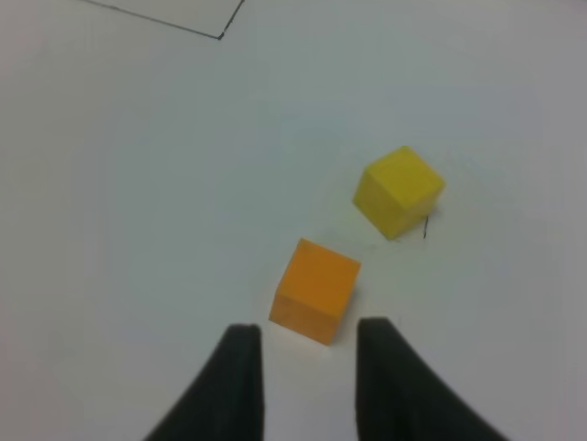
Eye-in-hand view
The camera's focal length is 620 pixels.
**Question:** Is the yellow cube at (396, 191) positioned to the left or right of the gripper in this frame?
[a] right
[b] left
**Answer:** [a]

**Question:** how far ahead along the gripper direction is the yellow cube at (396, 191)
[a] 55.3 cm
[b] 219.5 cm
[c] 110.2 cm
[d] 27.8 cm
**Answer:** [d]

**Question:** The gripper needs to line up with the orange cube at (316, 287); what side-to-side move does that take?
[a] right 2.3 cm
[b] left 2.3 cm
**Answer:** [a]

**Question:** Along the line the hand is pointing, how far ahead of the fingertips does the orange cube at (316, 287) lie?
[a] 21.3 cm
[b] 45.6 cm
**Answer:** [a]

